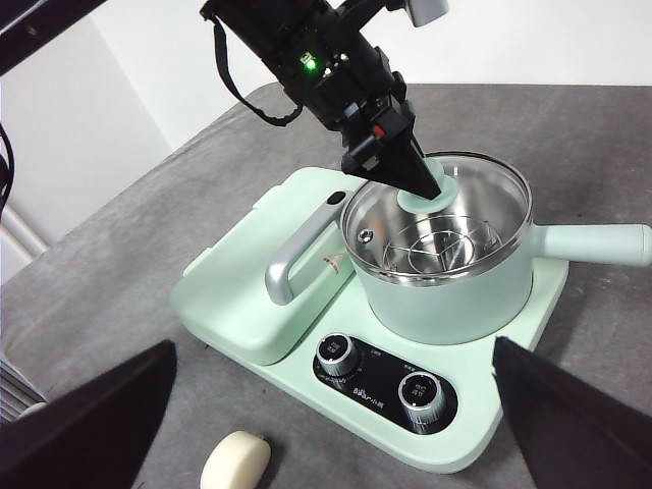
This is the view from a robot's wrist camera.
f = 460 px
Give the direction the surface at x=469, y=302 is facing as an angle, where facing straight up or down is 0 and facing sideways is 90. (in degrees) 90
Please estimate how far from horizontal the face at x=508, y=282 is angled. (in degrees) 89
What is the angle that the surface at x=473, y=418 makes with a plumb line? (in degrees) 89
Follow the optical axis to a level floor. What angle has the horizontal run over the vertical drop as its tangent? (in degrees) 50
